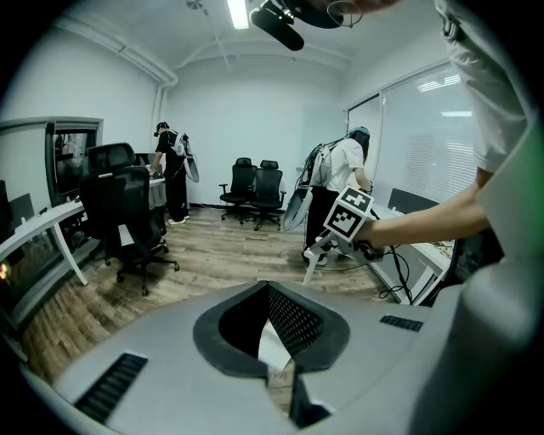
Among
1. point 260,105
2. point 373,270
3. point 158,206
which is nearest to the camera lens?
point 158,206

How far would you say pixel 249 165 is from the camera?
2.35 meters

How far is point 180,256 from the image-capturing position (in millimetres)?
1277

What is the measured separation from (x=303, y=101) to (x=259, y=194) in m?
2.10

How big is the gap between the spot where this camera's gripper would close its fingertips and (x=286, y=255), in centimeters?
152.2

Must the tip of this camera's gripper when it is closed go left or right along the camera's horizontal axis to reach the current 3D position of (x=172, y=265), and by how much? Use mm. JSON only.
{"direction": "left", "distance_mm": 1036}

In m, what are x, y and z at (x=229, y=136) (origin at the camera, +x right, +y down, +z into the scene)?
(-0.787, -1.610, 2.219)

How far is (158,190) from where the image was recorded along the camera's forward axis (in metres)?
2.28

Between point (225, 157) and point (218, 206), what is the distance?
1.06 m

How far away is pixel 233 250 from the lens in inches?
60.37

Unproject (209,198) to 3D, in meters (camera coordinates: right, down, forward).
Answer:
(-1.349, -0.434, 2.694)

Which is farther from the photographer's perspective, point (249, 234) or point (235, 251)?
point (249, 234)

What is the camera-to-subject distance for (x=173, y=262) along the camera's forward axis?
1.06 meters

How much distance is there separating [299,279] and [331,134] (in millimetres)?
2697

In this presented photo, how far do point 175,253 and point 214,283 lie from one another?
0.69 m

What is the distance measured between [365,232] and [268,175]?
7.565ft

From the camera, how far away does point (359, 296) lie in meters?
1.00

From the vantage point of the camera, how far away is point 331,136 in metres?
2.21

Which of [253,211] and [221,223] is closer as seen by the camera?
[221,223]

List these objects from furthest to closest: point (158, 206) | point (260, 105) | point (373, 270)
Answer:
point (260, 105), point (373, 270), point (158, 206)

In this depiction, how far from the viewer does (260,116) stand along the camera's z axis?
2094mm

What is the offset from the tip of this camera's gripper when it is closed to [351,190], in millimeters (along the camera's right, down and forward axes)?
(157, -108, 121)

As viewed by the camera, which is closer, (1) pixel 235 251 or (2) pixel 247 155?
(1) pixel 235 251

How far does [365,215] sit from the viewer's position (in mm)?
190

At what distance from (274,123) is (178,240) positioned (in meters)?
2.61

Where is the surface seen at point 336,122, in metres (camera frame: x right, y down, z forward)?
(1.363, -1.959, 2.102)

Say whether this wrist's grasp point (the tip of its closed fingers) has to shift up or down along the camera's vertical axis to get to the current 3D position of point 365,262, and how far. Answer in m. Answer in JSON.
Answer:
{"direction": "down", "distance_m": 0.045}
